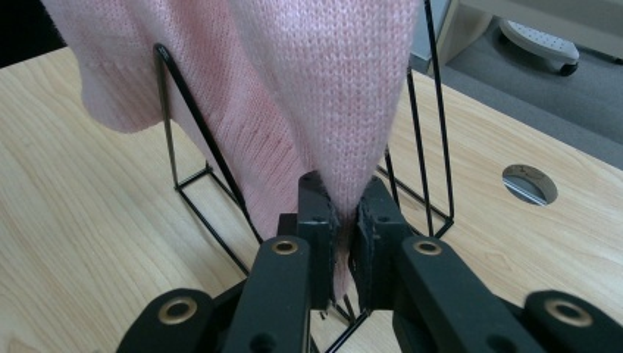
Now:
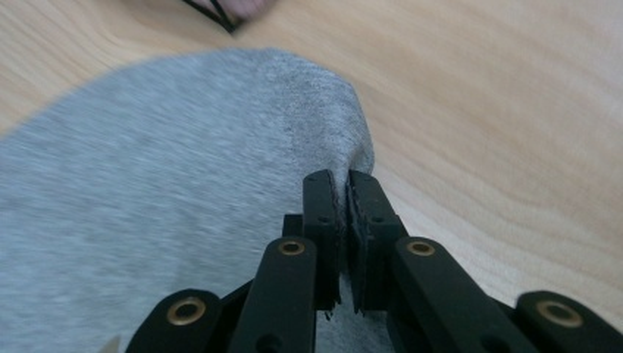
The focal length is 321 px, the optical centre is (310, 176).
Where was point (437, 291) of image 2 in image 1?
on the gripper
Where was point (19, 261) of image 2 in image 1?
out of view
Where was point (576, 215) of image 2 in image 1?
out of view
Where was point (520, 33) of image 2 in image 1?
out of view
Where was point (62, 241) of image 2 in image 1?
out of view
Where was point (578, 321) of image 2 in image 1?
on the gripper
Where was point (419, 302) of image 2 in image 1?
on the gripper
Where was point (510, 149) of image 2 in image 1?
out of view
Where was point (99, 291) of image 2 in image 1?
out of view
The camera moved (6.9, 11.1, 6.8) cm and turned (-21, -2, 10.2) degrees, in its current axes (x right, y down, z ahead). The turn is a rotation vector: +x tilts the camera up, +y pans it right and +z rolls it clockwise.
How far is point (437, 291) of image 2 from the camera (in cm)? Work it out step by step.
Match in image 1: it moves with the camera, so can't triangulate
Depth ≈ 5.6 cm
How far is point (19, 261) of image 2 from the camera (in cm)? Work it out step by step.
Match in image 1: out of view, so can't triangulate
Depth ≈ 12.2 cm
